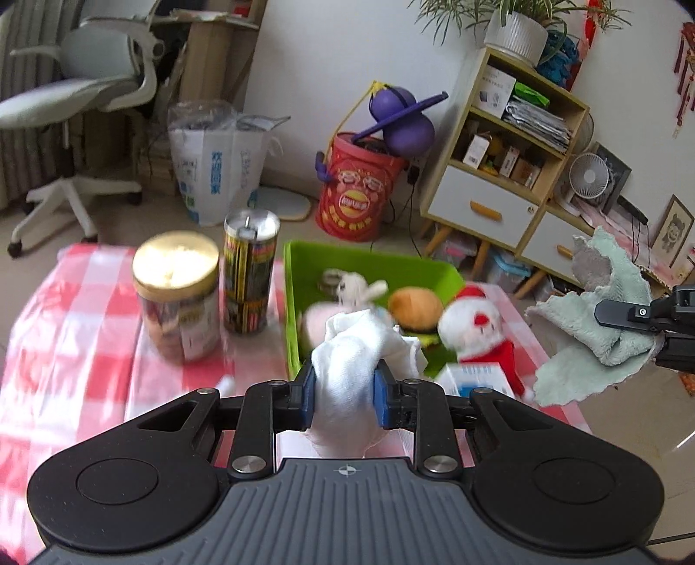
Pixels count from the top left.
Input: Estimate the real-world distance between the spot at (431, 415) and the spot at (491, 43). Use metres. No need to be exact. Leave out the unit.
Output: 1.13
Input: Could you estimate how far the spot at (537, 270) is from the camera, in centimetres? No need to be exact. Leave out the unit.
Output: 116
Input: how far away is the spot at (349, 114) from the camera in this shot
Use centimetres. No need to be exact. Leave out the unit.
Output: 102
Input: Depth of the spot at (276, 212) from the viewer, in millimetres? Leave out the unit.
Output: 1182
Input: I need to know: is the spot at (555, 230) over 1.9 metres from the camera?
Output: Nope
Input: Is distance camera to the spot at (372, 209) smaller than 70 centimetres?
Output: Nope
